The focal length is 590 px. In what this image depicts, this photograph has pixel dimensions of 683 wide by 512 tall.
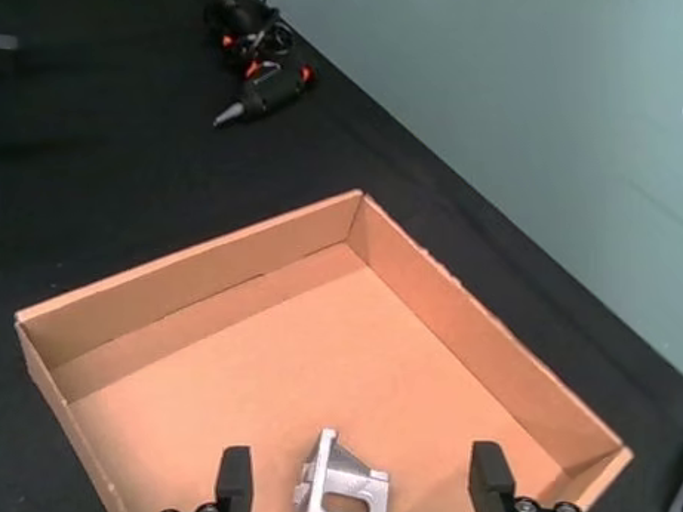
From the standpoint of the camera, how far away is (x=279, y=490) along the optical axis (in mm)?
253

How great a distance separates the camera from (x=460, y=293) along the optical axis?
32.3 centimetres

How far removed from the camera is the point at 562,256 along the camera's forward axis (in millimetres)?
739

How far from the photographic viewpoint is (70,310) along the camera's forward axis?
24.6 centimetres

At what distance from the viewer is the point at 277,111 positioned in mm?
459

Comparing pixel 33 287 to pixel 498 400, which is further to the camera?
pixel 498 400

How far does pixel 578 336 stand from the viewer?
38.0 cm

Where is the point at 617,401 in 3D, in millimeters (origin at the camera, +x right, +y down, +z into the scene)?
(165, 88, 353)

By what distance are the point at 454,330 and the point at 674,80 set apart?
0.420 m

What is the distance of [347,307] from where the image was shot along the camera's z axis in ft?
1.114

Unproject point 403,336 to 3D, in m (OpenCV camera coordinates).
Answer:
(0.036, 0.047, 0.337)

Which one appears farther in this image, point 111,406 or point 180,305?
point 180,305

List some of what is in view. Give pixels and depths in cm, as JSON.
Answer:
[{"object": "brown cardboard box", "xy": [187, 284], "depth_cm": 29.5}]

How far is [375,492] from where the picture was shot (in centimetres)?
25.5

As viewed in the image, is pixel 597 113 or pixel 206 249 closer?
pixel 206 249

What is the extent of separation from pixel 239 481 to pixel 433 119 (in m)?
0.747

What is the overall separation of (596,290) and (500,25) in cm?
33.9

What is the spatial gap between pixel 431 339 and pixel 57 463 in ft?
0.672
